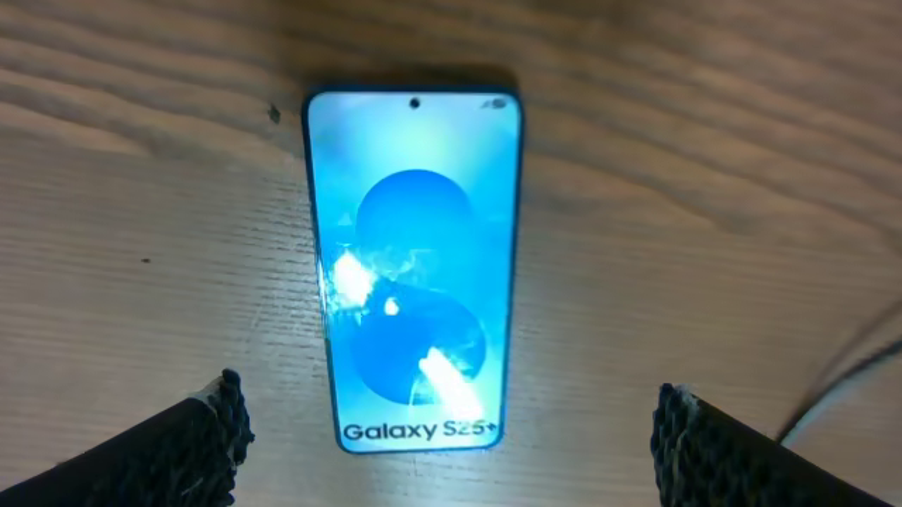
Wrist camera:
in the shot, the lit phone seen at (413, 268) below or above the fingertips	above
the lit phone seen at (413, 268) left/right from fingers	1.5 cm to the left
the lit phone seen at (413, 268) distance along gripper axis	8.1 cm
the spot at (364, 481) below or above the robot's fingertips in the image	below
